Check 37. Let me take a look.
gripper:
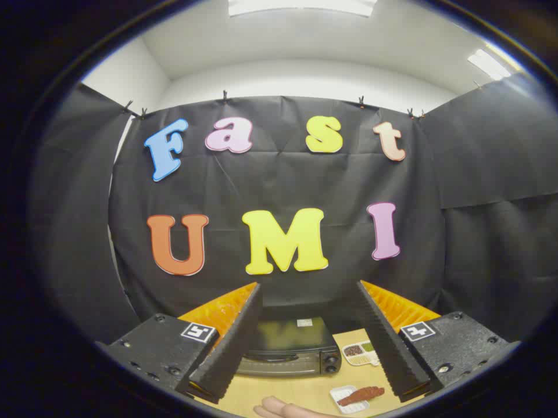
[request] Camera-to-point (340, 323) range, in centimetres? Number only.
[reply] 67.9
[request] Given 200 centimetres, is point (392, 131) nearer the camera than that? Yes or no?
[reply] yes
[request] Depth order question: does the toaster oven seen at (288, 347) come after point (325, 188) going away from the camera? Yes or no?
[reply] no
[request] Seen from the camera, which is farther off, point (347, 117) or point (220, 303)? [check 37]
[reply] point (347, 117)
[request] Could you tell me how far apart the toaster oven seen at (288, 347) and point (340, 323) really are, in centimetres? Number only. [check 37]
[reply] 38.3
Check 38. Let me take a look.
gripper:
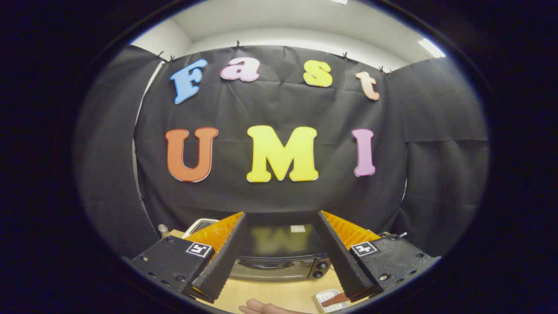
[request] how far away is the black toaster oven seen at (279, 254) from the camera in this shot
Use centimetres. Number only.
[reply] 30.7
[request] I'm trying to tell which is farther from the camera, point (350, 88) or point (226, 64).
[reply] point (350, 88)
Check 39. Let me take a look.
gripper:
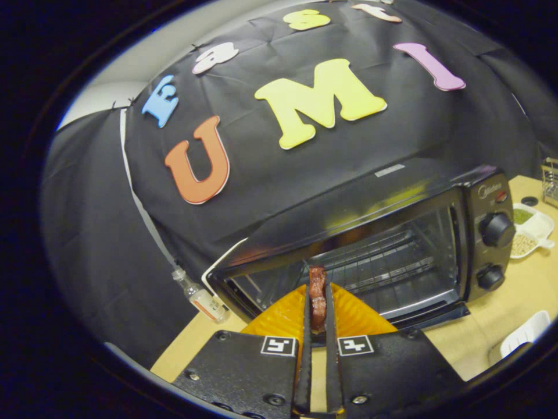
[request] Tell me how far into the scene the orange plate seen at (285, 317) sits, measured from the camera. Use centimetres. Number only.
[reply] 9.0
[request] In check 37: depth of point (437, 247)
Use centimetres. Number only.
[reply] 74.3
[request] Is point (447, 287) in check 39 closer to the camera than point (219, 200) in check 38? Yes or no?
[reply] yes
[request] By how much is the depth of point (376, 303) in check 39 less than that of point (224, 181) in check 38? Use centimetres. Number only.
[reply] 42.9
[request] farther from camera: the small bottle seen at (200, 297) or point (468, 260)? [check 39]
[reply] small bottle seen at (200, 297)
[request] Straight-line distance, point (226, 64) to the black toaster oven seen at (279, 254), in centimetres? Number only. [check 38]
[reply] 110.8
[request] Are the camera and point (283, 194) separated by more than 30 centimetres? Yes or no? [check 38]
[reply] yes
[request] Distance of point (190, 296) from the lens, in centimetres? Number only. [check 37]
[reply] 68.7
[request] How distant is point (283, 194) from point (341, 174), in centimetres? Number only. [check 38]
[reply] 31.9
